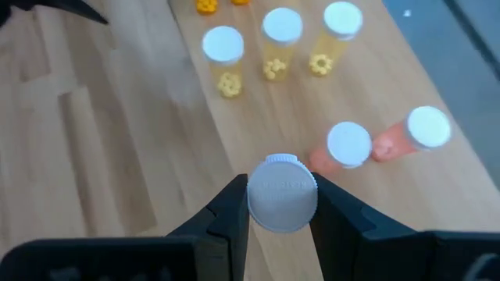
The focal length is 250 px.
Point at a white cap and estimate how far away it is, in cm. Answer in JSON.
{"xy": [282, 187], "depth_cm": 8.9}
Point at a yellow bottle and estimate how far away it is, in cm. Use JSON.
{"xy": [342, 16], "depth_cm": 17.1}
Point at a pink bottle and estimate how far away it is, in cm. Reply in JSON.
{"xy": [420, 133], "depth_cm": 15.0}
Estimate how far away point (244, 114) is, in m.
0.216
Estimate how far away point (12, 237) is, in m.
0.319
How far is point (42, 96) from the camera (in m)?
0.369
